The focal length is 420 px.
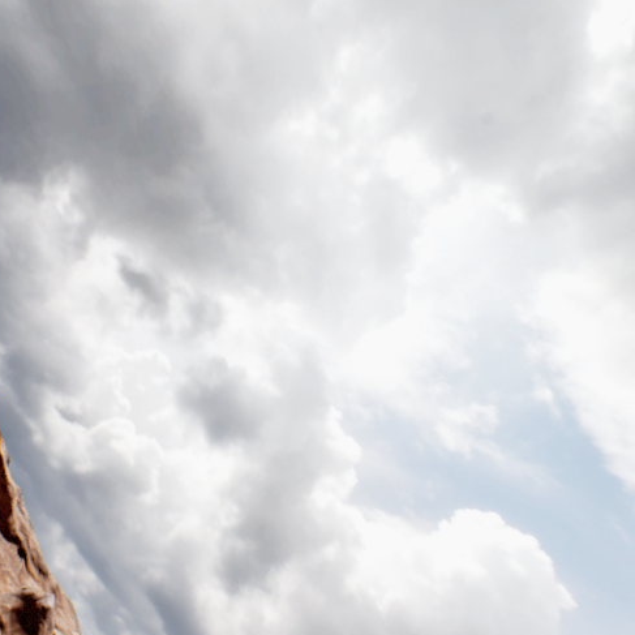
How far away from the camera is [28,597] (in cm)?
2350

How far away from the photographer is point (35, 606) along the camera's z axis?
2330cm

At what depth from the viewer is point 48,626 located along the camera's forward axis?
926 inches

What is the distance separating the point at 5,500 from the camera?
150 ft

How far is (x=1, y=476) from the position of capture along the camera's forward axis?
149ft

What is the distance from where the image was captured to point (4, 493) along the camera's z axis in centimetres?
4576

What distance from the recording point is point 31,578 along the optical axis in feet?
156

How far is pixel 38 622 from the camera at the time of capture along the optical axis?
22.9 m
